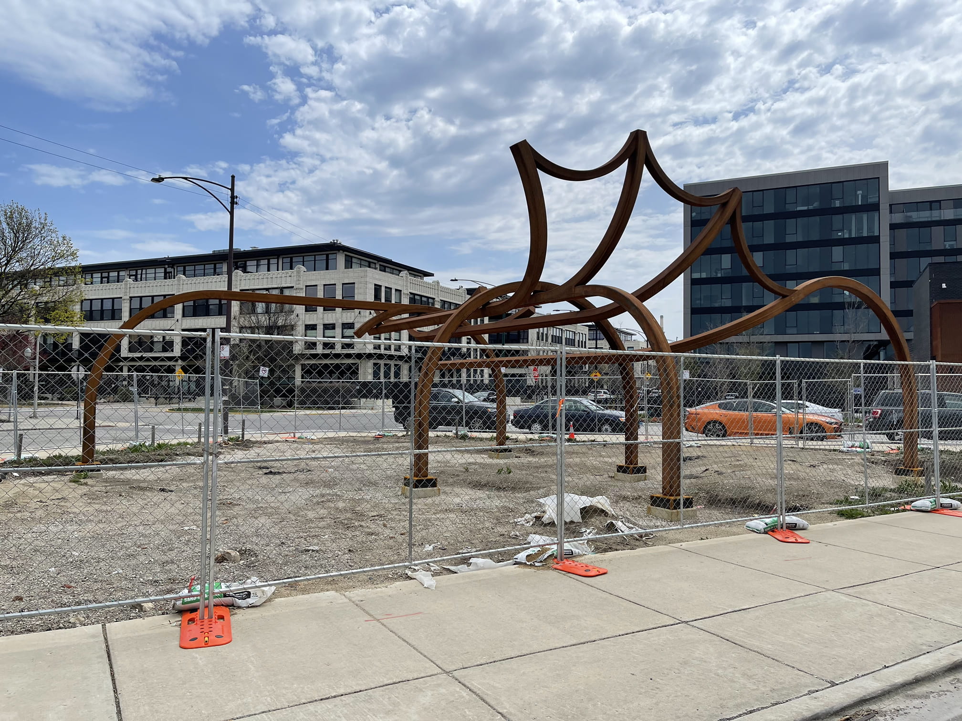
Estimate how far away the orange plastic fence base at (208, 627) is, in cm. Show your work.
Opposite edges: (180, 627), (231, 627)
True span ≈ 34.4 cm
Span in the image = 231 − 180 = 51 px
Focal length ≈ 690 px
Depth = focal length × true span ÷ span in the image = 690 × 34.4 ÷ 51 = 465.4 cm
